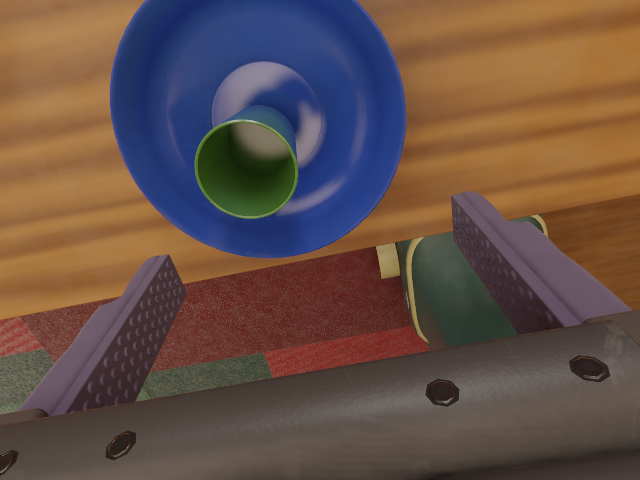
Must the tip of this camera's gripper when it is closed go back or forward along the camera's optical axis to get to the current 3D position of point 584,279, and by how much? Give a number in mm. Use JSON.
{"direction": "back", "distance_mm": 64}

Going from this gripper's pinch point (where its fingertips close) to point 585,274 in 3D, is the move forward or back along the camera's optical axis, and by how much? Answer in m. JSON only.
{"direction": "back", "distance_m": 0.063}

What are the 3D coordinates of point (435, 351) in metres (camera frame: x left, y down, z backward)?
(-0.019, 0.018, -0.063)

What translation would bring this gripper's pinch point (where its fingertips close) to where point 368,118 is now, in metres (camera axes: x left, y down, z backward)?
(-0.044, -0.104, -0.169)

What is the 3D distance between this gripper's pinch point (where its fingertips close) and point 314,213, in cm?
20.7

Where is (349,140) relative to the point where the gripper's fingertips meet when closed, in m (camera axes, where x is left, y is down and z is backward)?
(-0.029, -0.089, -0.182)

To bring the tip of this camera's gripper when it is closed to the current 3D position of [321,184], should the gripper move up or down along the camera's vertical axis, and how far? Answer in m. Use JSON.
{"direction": "up", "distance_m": 0.054}

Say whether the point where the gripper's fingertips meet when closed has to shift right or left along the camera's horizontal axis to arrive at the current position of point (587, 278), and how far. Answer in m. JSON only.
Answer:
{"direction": "right", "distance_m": 0.065}

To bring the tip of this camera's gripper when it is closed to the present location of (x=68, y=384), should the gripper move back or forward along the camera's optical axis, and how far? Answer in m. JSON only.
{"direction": "back", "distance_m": 0.057}

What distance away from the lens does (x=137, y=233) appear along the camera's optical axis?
15.38 inches

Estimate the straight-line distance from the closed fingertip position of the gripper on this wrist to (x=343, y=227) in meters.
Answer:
0.184

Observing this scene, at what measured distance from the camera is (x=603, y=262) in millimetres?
1301

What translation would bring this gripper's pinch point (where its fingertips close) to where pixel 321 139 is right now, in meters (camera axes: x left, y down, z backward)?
(-0.005, -0.092, -0.189)

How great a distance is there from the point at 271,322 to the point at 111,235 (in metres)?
1.019

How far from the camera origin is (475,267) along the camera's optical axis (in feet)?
0.421

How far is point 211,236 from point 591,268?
1.413 meters

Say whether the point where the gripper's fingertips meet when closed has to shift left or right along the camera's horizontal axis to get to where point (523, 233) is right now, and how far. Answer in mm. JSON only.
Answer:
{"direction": "right", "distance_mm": 61}

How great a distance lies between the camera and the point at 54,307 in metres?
0.432

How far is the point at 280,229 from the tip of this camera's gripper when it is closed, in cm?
20.9

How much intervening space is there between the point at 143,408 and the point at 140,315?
0.210ft
